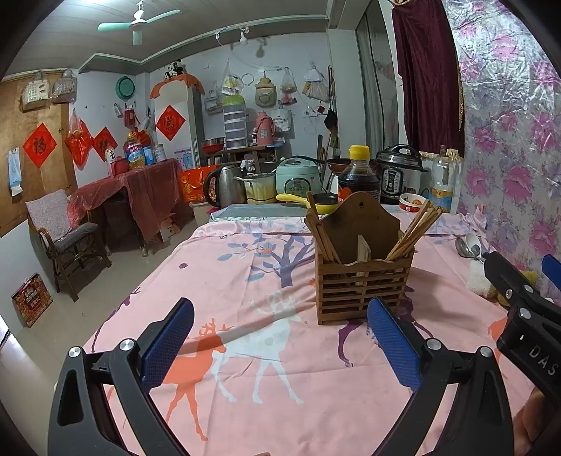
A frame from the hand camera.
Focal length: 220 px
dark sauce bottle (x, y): 358,175
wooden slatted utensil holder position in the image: 363,277
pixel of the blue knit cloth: Can't see any blue knit cloth.
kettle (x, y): 224,191
